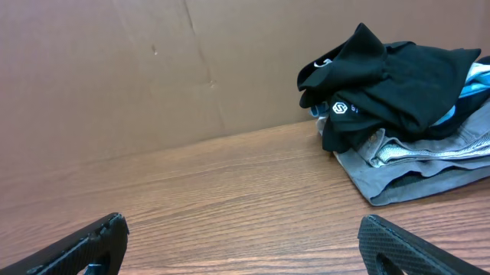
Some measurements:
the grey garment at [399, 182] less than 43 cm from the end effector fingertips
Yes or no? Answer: yes
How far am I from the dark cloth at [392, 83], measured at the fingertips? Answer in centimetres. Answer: about 34.2 cm
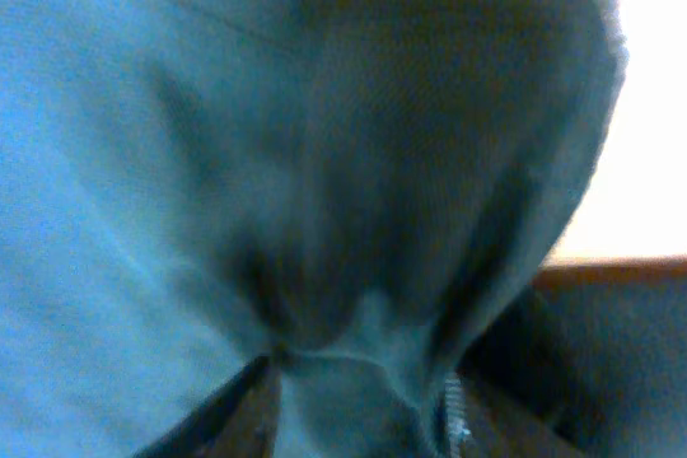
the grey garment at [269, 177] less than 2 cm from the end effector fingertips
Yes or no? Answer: no
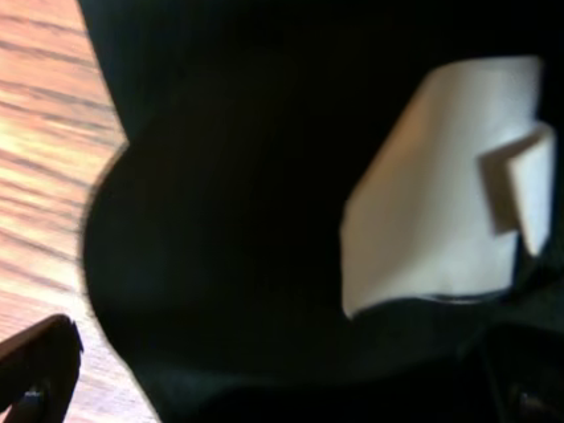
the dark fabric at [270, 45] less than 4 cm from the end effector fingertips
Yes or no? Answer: no
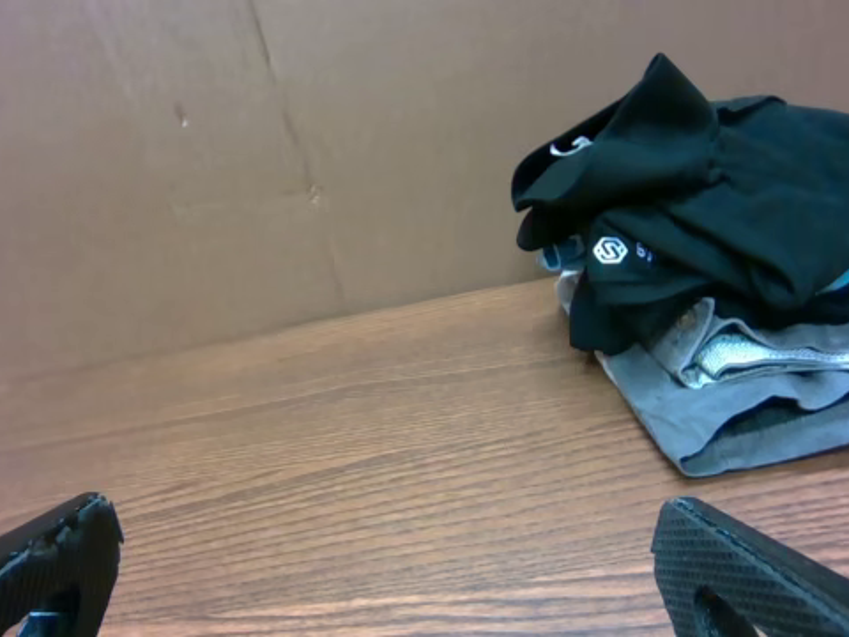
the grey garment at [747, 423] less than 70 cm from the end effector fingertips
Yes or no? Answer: yes
